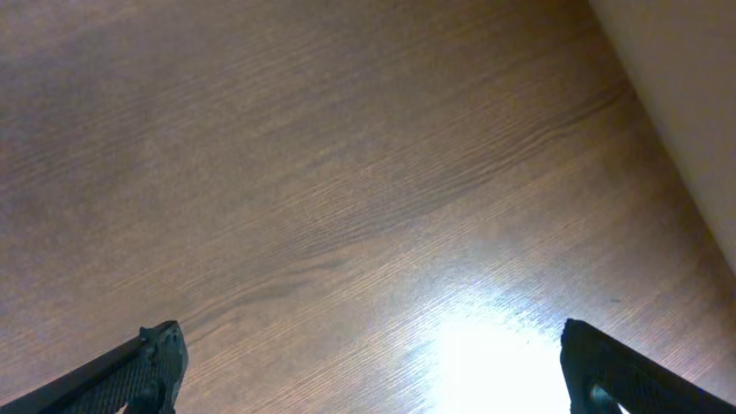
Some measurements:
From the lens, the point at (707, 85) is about 34 centimeters away.
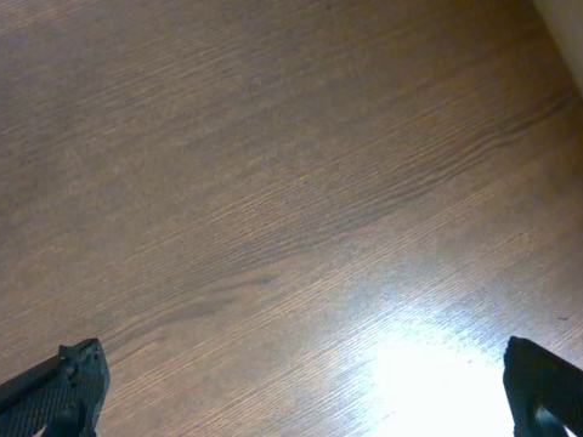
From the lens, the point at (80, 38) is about 33 centimeters away.
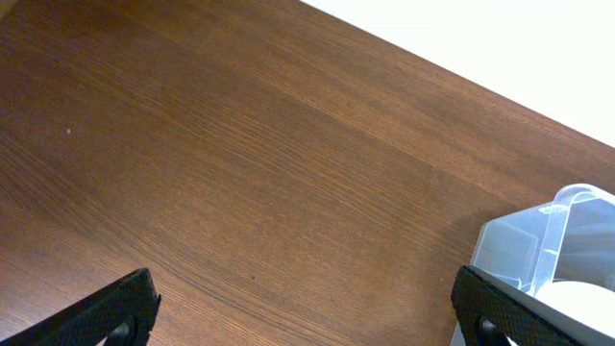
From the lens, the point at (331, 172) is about 40 centimeters away.
